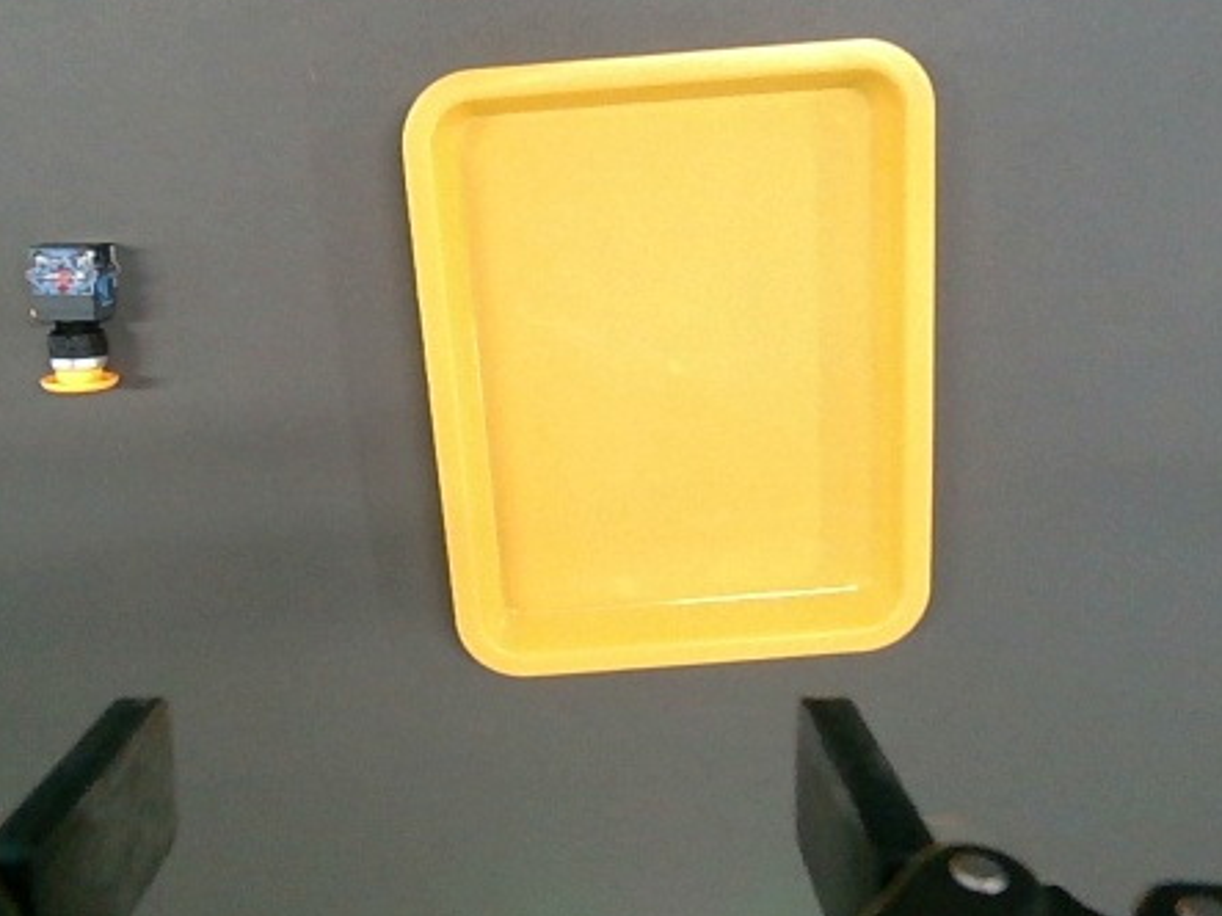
Find the distance between the yellow tray @ (671, 246) and the camera. (in centimetres)
56.9 cm

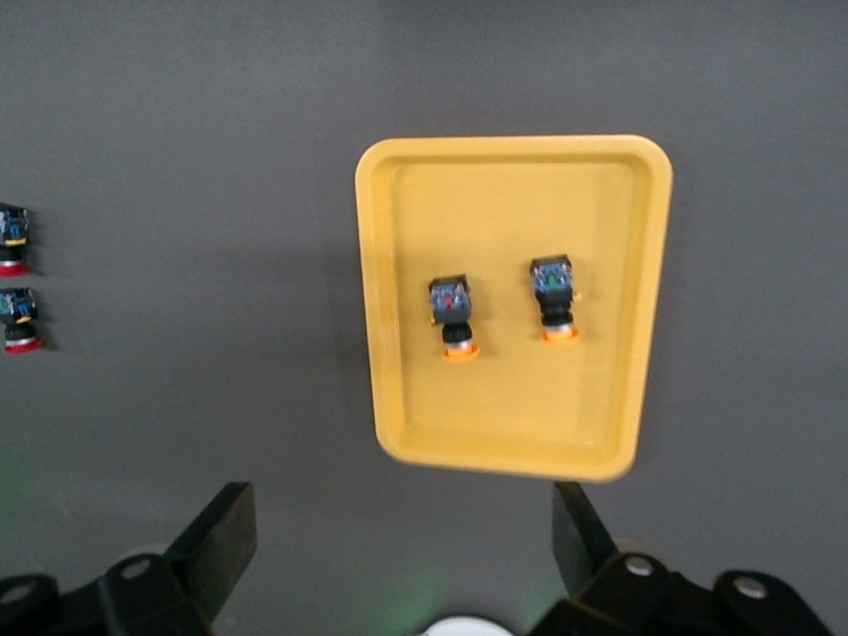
Find the distance between the yellow tray @ (475, 206) and the camera. (in centimetres)
47.3 cm

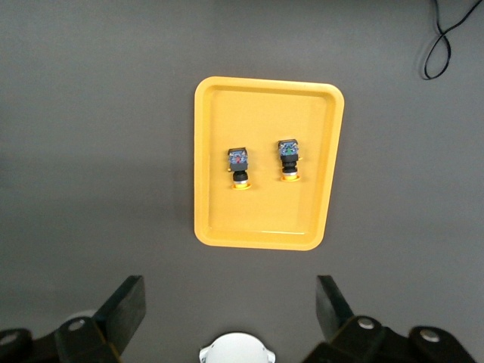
Find the distance between the yellow tray @ (240, 113) and the camera. (in centimetres)
54.8 cm

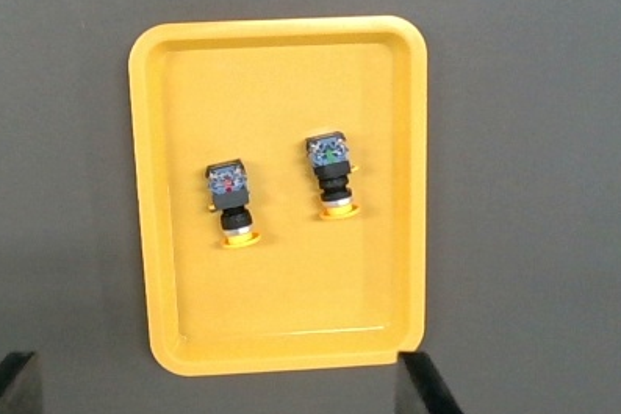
Find the distance between the yellow tray @ (324, 294) and the camera. (in centimetres)
60.1 cm

